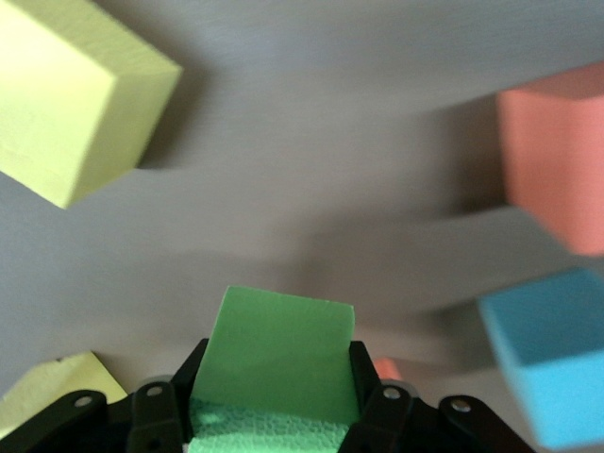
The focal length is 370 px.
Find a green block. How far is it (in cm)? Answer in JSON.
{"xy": [276, 358], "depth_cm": 13.3}
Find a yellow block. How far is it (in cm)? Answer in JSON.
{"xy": [87, 89], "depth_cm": 12.9}
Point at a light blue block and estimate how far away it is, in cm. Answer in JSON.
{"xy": [544, 323], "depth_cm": 19.0}
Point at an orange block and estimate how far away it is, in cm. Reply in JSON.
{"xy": [550, 115], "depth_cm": 14.1}
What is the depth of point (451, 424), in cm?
9.8
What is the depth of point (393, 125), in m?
0.183
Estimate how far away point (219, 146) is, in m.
0.196
